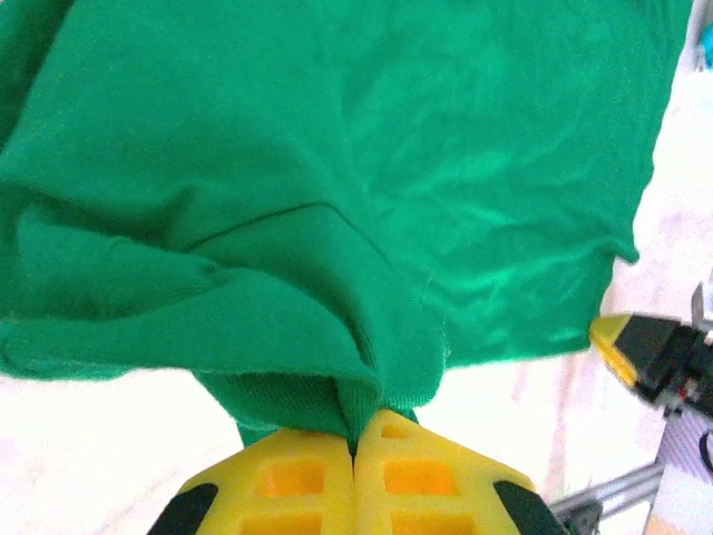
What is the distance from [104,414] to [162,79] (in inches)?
6.06

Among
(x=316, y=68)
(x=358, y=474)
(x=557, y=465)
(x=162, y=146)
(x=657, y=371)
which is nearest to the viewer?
(x=358, y=474)

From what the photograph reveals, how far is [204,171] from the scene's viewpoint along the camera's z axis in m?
0.182

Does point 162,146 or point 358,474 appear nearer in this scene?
point 358,474

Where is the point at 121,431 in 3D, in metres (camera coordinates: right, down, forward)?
(-0.112, 0.080, 0.212)

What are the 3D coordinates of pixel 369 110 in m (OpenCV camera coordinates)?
(0.011, -0.088, 0.244)

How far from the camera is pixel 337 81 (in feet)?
0.753

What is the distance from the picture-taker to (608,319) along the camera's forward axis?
412mm

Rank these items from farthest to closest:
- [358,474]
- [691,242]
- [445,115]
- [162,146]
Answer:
[691,242]
[445,115]
[162,146]
[358,474]

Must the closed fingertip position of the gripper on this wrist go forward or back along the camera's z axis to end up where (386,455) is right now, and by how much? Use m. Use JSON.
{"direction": "back", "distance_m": 0.023}

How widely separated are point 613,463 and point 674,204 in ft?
1.101

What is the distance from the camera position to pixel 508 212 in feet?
1.096

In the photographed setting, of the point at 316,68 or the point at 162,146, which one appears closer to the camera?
the point at 162,146

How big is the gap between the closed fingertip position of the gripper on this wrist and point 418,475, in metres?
0.024

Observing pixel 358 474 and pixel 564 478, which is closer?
pixel 358 474

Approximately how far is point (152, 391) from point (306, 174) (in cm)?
13.2

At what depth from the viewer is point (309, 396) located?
0.085m

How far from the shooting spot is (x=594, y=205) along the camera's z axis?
406 millimetres

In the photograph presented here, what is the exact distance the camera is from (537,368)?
1.351 feet

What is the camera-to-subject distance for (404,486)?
7.1cm

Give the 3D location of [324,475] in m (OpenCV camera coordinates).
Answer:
(-0.004, 0.031, 0.066)

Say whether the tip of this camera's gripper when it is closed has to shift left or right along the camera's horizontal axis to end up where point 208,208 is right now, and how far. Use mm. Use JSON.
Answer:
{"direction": "left", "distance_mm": 58}

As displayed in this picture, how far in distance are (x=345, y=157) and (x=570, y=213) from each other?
0.827 feet

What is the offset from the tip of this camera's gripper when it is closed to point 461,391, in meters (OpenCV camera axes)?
(0.090, 0.065, 0.262)

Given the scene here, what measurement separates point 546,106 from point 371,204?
185 millimetres

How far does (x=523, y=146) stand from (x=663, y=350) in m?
0.219

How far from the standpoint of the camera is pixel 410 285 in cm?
29.4
